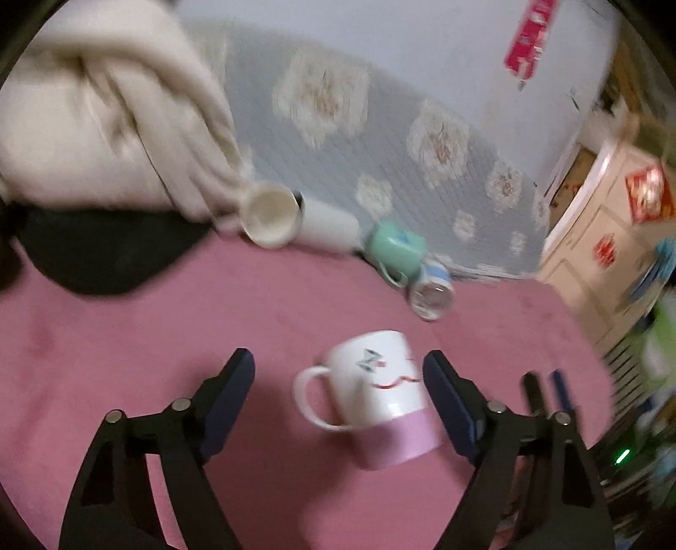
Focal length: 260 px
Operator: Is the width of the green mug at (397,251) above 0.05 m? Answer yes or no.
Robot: yes
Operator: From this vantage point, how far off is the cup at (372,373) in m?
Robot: around 0.188 m
